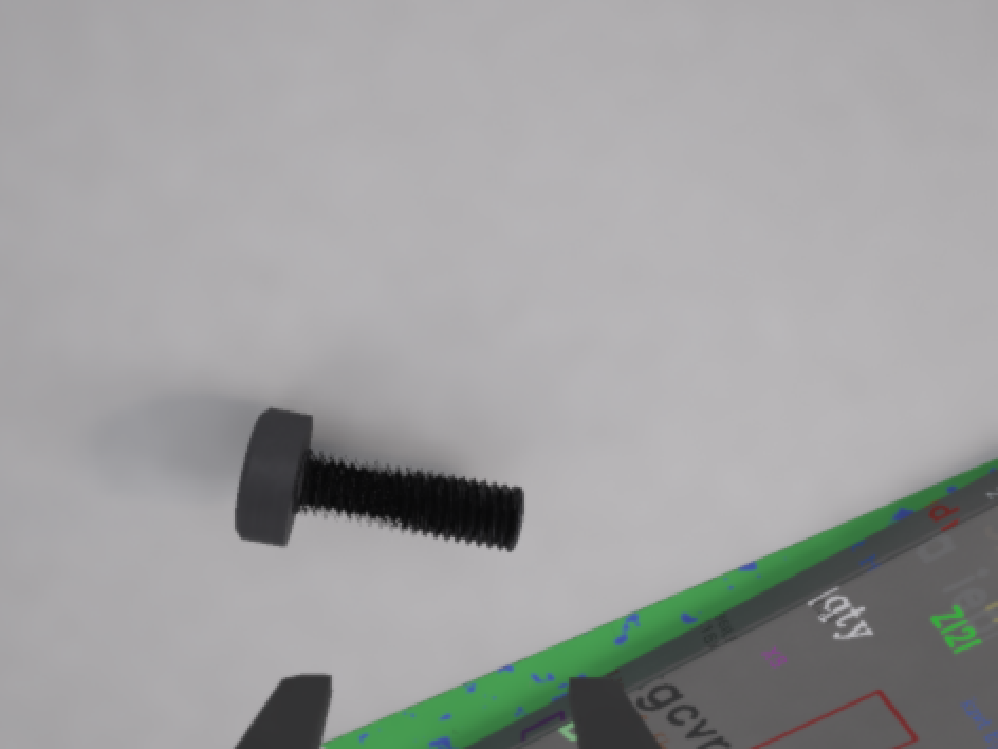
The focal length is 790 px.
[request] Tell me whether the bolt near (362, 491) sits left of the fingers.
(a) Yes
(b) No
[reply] a
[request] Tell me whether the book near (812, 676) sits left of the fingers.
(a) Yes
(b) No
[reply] b
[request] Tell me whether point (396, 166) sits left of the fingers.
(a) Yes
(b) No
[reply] a
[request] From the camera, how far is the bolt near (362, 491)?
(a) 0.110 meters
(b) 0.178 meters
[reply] b
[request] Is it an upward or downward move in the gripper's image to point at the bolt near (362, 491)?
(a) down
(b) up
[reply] b
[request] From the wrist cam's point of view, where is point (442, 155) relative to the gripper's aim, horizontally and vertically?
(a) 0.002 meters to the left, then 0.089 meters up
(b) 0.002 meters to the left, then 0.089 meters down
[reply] a
